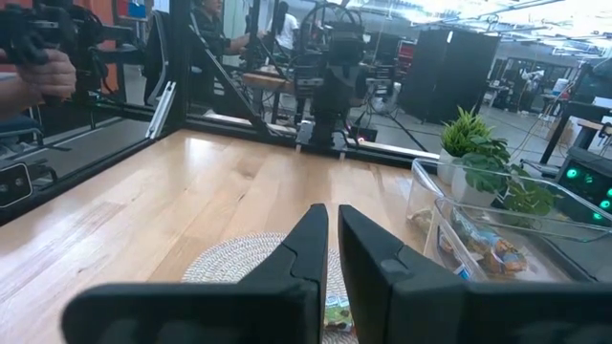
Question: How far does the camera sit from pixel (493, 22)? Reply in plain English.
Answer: From where the picture was taken, pixel (493, 22) is about 3.89 meters away.

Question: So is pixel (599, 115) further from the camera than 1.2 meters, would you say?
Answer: Yes

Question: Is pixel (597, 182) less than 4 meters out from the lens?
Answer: Yes

